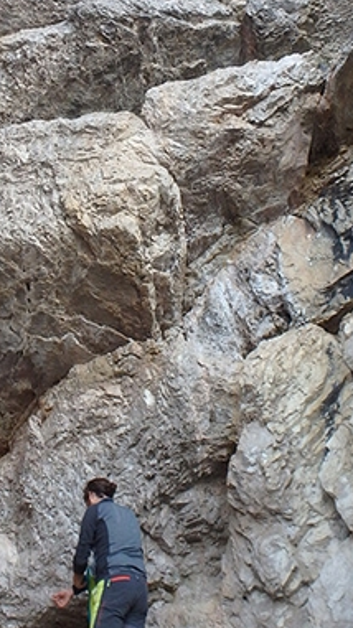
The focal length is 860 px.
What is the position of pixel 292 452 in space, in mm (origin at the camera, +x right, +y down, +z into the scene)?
(911, 1078, 7115)

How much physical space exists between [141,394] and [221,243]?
196 cm

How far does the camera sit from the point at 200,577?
753 cm

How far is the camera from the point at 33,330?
8297 mm

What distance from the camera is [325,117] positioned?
31.4 ft

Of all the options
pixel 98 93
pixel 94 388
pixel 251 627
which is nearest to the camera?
pixel 251 627

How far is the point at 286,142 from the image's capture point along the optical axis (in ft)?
30.1

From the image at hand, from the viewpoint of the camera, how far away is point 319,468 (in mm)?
7032

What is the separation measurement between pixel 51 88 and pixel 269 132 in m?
2.94

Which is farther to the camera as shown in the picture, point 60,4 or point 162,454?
point 60,4

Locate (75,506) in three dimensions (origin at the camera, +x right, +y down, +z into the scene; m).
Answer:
(-0.89, 1.66, 7.72)

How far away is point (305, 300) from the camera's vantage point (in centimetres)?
835

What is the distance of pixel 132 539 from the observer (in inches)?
264

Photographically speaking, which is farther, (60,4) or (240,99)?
(60,4)

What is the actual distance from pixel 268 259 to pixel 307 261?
0.38 m

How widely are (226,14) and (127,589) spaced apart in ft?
23.9

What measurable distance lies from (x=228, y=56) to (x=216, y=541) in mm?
6022

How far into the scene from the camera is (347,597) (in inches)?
257

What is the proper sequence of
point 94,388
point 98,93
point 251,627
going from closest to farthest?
point 251,627, point 94,388, point 98,93

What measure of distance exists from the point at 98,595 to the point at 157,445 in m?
1.62

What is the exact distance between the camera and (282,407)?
7.28 metres

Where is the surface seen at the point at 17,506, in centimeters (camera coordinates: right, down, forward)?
(-143, 171, 790)

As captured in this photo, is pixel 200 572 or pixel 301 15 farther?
pixel 301 15
